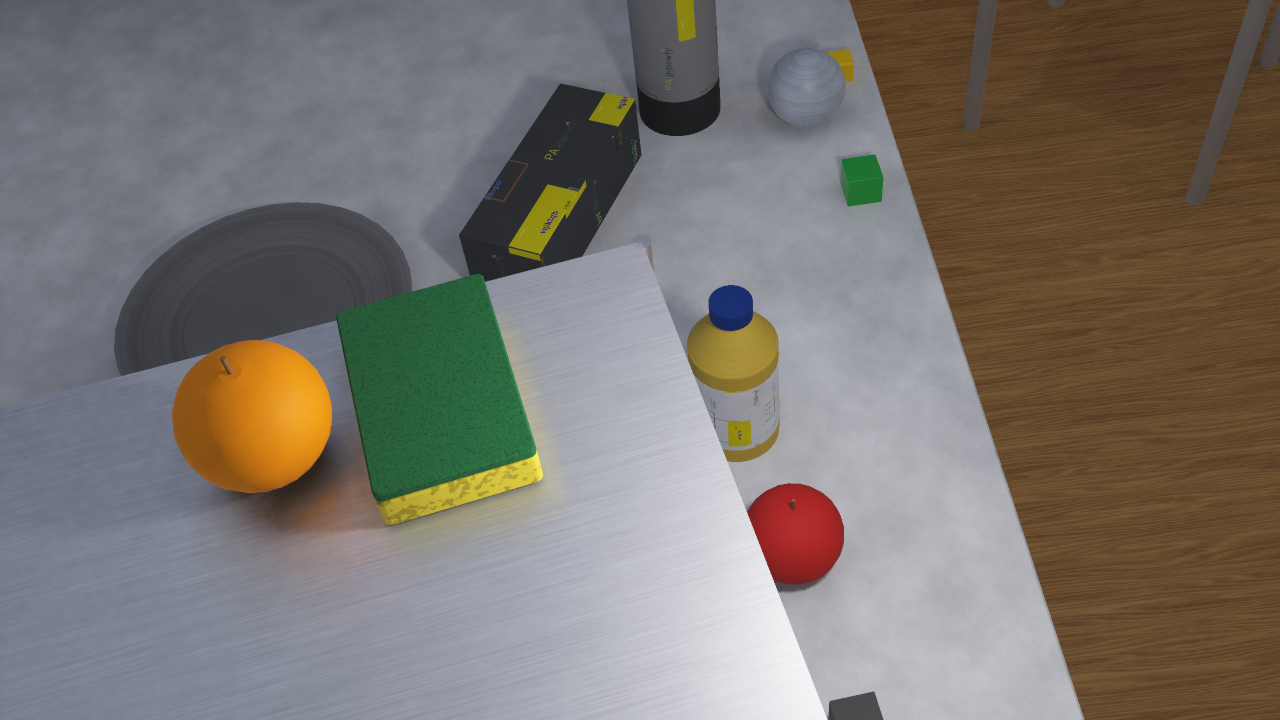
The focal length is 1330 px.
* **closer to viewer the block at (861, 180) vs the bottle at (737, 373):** the bottle
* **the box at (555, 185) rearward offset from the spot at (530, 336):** 0.43m
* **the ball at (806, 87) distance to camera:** 1.16m
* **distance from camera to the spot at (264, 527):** 0.61m
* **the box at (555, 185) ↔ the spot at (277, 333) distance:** 0.26m
